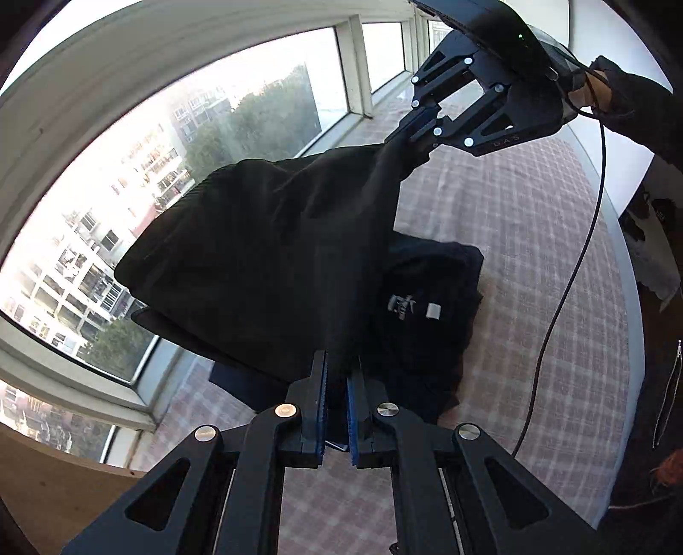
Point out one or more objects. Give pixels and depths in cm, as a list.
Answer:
- black garment (265, 256): 15.8 cm
- folded dark garment (427, 308): 26.0 cm
- checked bed (534, 256): 34.3 cm

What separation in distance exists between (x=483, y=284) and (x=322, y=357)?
316 mm

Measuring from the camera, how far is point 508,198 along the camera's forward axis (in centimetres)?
41.1

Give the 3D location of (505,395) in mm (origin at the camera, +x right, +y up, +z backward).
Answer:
(204, -127, -257)

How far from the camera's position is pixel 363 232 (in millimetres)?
134

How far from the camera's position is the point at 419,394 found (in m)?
0.232

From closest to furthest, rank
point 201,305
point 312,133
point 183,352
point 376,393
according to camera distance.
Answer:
point 376,393 → point 201,305 → point 183,352 → point 312,133

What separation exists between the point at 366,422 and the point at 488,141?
0.494 ft

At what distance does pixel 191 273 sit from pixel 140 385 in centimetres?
30.5

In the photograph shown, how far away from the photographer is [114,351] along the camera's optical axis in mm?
266

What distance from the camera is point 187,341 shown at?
0.149 meters

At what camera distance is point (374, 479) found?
0.776 feet

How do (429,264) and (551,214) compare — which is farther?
(551,214)

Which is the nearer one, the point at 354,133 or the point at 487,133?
the point at 487,133

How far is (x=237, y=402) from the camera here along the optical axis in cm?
30.2

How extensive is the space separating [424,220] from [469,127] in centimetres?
29.2

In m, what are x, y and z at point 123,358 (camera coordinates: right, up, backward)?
(-0.314, -0.098, -0.283)

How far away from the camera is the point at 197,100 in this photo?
0.256 metres
